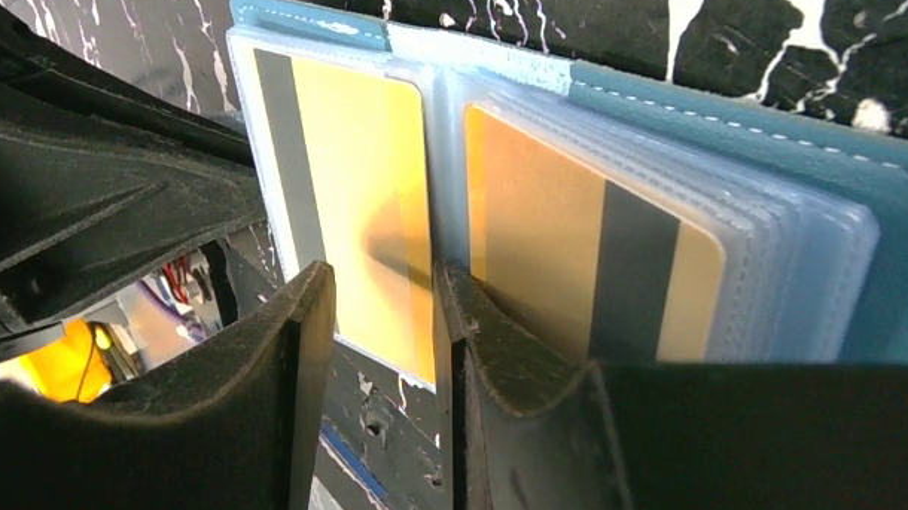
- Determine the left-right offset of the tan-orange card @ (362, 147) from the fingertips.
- left: 0.3 centimeters
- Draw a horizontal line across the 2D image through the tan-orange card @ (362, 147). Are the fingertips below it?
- yes
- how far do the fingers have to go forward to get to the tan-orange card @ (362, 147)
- 2.1 centimeters
